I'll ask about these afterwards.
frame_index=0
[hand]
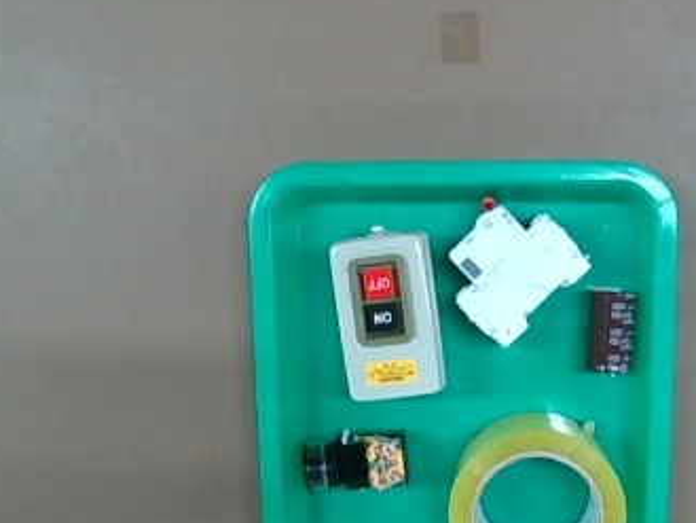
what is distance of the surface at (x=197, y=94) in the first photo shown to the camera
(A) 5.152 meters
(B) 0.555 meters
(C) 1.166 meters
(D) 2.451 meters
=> B
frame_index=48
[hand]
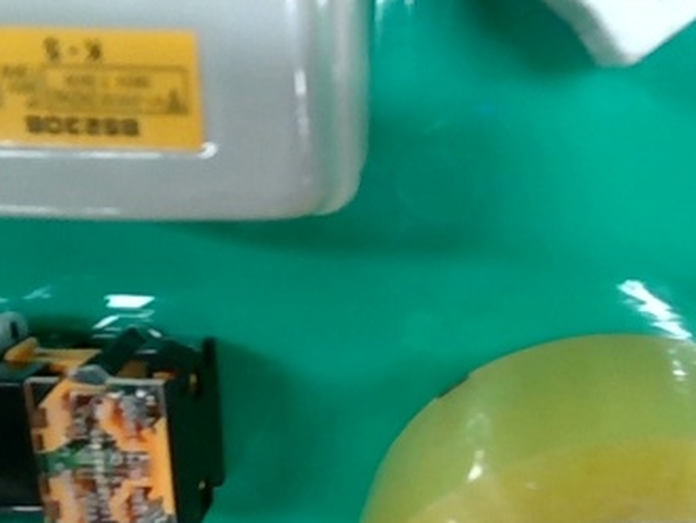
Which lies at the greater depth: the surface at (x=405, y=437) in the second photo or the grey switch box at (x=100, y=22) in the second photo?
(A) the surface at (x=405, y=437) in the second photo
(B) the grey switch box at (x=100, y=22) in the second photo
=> A
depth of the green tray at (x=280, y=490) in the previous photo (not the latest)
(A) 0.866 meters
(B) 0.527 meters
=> B
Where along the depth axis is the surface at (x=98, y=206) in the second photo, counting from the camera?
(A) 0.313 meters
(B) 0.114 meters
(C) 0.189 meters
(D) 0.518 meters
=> B
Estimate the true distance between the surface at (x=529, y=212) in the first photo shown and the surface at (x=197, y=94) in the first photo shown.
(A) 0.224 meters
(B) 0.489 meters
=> A
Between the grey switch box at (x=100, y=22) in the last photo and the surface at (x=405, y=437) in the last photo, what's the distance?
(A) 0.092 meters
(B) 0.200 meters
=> A
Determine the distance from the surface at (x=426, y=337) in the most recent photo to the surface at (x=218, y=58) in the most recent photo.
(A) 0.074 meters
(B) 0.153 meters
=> A
